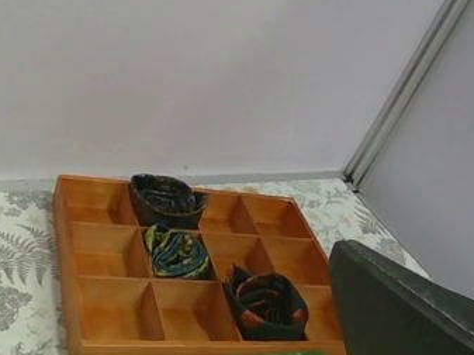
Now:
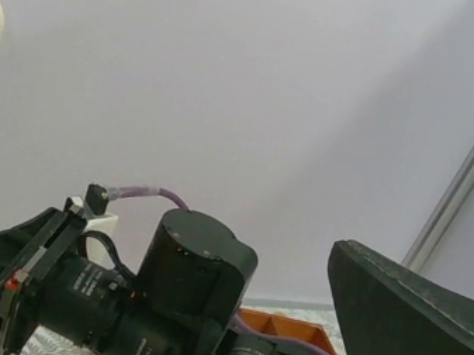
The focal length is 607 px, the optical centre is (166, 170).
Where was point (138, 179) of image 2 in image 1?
[86, 69]
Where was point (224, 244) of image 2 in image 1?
moved
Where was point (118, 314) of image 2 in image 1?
moved
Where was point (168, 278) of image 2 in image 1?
moved
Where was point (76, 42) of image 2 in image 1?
out of view
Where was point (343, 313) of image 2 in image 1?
on the gripper
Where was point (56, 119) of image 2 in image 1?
out of view
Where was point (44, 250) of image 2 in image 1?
moved
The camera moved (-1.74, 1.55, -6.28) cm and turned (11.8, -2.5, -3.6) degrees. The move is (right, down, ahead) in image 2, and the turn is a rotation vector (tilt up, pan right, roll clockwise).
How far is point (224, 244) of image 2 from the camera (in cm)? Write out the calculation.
Match in image 1: it moved, so can't triangulate
Depth ≈ 37.9 cm
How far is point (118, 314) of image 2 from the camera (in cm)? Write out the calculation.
Match in image 1: it moved, so can't triangulate
Depth ≈ 38.5 cm
